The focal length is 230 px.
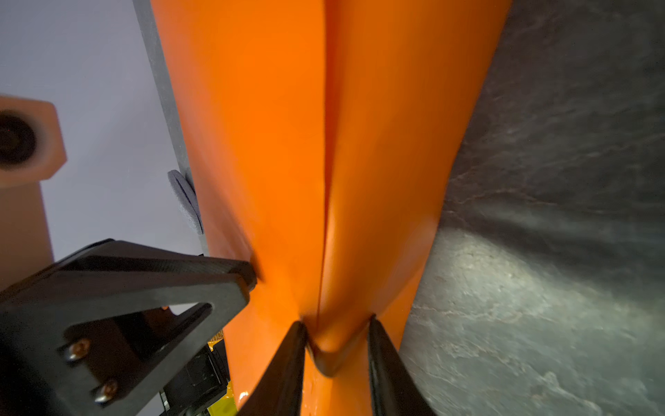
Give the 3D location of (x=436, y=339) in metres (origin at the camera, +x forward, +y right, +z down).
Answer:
(0.141, 0.061, 0.079)

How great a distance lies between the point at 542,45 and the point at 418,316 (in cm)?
13.7

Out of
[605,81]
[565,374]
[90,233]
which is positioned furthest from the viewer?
[90,233]

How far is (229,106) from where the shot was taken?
8.0cm

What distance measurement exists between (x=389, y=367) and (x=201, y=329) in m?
0.089

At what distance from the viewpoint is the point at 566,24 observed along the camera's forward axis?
7.3cm

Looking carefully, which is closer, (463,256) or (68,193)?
(463,256)

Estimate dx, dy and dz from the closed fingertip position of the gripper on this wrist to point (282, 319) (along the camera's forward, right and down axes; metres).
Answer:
(0.010, -0.023, 0.000)

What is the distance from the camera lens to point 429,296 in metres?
0.136

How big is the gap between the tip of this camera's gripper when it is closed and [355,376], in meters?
0.024

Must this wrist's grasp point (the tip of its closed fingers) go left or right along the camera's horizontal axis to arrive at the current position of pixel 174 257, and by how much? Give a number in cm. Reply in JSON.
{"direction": "left", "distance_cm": 8.0}

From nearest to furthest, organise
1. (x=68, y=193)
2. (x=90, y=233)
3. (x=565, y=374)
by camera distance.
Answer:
(x=565, y=374), (x=68, y=193), (x=90, y=233)

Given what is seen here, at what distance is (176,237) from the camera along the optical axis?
1.931 feet

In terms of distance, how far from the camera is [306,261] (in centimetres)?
7.8

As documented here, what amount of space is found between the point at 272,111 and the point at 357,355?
9.1cm

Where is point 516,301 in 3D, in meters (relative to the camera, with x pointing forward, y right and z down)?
(0.104, 0.080, 0.042)

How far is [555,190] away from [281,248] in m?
0.103

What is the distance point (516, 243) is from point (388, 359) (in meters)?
0.072

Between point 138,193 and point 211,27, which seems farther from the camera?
point 138,193

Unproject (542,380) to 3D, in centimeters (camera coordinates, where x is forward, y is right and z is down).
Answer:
(10.5, 9.3, 7.6)

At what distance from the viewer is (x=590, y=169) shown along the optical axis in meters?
0.078

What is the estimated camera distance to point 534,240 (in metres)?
0.093

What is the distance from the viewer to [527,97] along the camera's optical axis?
8.4 centimetres

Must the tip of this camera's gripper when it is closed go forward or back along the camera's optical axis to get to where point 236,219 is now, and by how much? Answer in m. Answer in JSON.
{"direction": "forward", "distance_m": 0.025}

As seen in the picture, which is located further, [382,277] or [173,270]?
[173,270]

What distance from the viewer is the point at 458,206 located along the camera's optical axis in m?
0.111
